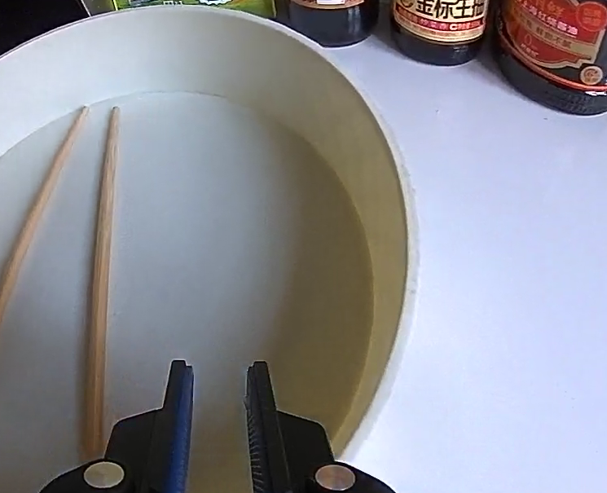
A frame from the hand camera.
- Camera distance of the worktop seen at (582, 240)? I need it in centimeters. Reply in plain English.
- Its depth is about 24.0 cm.
- how far away is the point at (103, 283) from the camera in this shot
I need it in centimeters. Reply in plain English.
- About 22.1 cm from the camera.
- How much distance separates the camera from the point at (572, 279)? I need it in centimeters. Reply in plain English.
- Estimated at 23.0 cm.
- Camera-to-point at (164, 341) range? I need it in centimeters. Reply in plain English.
- Around 20.6 cm.
